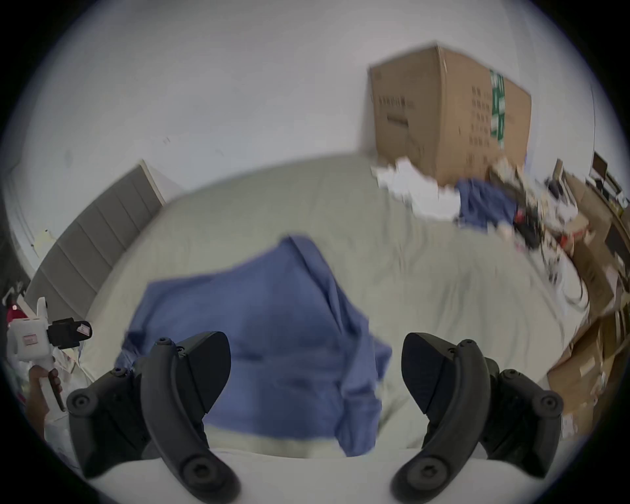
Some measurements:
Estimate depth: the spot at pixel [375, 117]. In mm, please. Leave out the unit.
821
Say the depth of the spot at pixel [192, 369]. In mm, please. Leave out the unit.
50
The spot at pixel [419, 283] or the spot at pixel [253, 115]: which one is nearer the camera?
spot at pixel [419, 283]
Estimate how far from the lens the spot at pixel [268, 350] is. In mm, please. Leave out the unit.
280
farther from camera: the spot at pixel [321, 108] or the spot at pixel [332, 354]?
spot at pixel [321, 108]
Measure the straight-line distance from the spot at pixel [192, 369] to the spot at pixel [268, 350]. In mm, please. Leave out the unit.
262
